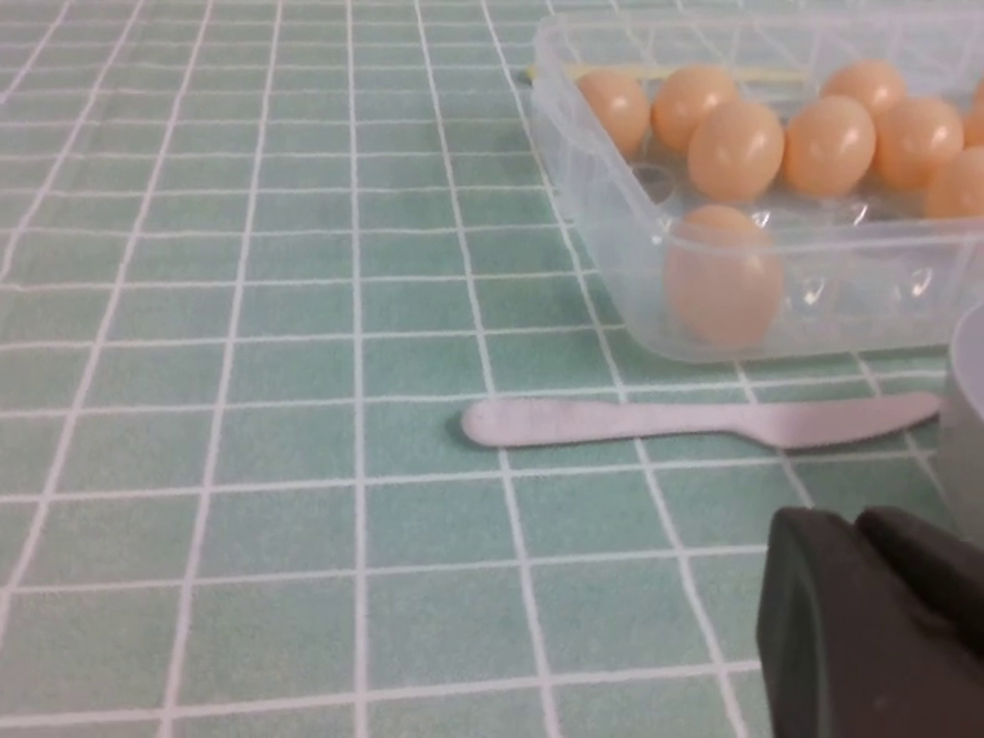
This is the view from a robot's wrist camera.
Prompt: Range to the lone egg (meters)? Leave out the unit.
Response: 0.311

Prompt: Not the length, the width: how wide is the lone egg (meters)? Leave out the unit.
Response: 0.042

